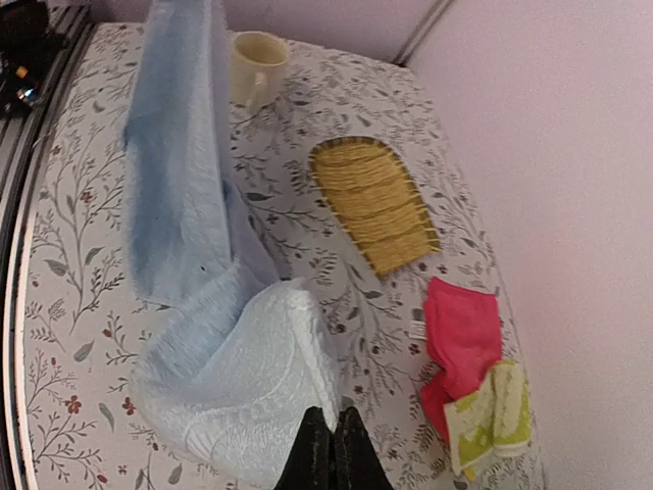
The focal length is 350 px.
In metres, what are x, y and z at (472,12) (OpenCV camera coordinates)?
(0.303, -0.481, 0.574)

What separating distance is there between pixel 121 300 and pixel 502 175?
0.61 meters

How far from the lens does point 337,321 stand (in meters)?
0.41

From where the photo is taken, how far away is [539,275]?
0.50 meters

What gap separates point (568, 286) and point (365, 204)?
1.129ft

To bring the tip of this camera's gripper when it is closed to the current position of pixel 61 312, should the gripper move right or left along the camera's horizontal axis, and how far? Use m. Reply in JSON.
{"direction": "left", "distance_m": 0.282}

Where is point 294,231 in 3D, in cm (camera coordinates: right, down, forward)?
(-4.3, -1.5, 44.3)

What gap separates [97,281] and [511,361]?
0.52 metres

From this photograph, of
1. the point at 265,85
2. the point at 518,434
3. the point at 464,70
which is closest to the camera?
the point at 518,434

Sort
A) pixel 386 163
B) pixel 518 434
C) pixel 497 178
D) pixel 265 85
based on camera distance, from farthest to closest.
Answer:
pixel 497 178 → pixel 386 163 → pixel 265 85 → pixel 518 434

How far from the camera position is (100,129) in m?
0.39

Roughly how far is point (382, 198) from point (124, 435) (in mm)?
455

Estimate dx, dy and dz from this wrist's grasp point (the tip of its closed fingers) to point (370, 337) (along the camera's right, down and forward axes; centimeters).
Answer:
(5.2, 6.6, 33.0)

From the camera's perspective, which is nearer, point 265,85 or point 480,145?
point 265,85

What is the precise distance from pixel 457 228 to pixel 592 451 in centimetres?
45.0

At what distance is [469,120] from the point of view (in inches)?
24.52

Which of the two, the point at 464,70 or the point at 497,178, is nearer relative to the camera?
the point at 497,178

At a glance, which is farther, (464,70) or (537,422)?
(464,70)

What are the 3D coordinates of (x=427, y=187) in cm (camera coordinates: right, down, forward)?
(17.2, -9.7, 58.4)

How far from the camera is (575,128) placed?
0.42 metres

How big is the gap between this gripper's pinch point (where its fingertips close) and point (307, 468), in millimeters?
31

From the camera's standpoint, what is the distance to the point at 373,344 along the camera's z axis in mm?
421

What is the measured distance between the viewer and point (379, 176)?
1.734ft

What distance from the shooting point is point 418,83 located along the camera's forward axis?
74.2 centimetres

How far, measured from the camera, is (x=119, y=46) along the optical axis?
45.4cm

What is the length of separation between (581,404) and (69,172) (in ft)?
2.61

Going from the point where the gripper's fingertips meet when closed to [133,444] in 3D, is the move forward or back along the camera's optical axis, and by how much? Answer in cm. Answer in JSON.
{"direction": "forward", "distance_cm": 17.4}
